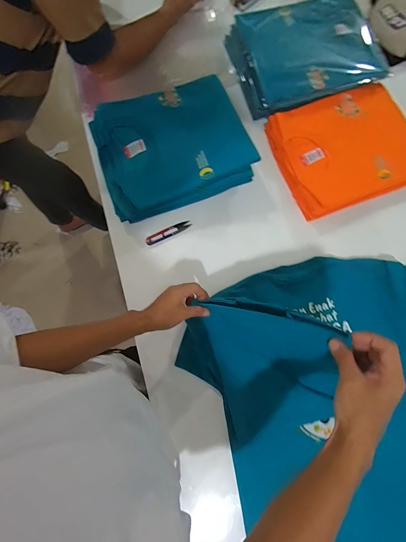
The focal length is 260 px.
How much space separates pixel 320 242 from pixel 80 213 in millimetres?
1311

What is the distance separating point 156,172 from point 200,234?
0.177 meters

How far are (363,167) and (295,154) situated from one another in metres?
0.167

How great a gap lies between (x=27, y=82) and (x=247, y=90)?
584mm

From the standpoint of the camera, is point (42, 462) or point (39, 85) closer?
point (42, 462)

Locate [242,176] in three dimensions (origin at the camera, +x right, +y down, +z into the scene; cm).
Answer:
(9.4, -21.7, 62.7)

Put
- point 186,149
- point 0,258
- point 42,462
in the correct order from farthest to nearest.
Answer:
1. point 0,258
2. point 186,149
3. point 42,462

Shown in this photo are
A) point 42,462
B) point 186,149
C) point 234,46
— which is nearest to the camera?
point 42,462

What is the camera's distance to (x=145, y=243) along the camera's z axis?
2.180ft

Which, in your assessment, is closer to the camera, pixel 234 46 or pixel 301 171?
pixel 301 171

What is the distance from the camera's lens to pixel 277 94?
704 mm

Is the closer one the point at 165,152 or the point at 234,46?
the point at 165,152

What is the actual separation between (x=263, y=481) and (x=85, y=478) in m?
0.420

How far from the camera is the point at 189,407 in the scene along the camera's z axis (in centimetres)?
55.8

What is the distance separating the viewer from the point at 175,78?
871 millimetres

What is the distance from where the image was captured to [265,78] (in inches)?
28.01

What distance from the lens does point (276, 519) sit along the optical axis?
0.305 meters

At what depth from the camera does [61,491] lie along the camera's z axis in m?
0.229

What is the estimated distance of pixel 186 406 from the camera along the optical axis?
0.560 meters

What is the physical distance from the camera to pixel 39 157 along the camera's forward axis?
3.464ft

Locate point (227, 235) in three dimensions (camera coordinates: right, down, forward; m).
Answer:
(0.064, -0.087, 0.674)

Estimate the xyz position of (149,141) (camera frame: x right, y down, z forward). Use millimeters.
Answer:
(-127, -311, 669)

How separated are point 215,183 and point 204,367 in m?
0.424
